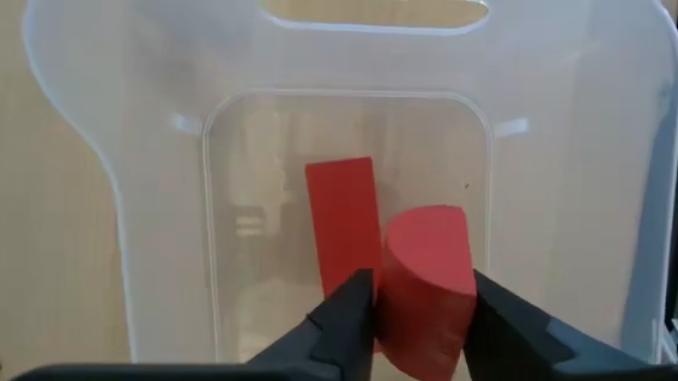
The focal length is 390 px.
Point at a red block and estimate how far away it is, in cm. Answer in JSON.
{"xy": [427, 289], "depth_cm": 8.4}
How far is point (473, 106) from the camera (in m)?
0.182
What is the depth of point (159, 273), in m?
0.162
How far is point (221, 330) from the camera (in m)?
0.170
